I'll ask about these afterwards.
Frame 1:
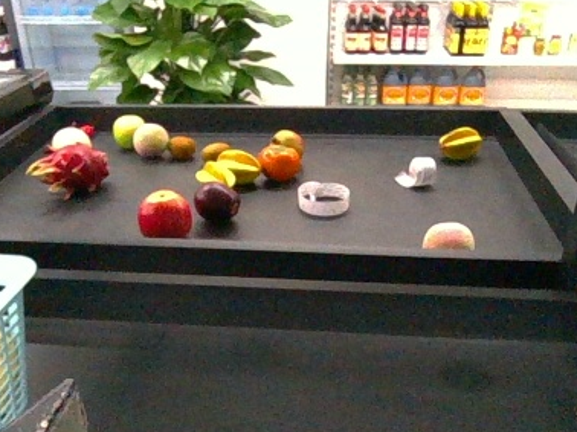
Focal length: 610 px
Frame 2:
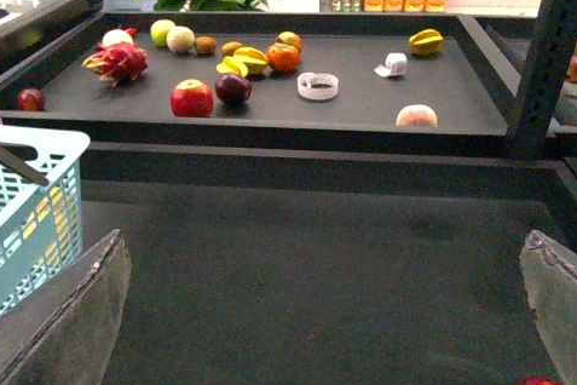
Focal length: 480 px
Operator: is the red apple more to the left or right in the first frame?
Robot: Left.
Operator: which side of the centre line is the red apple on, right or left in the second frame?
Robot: Left.
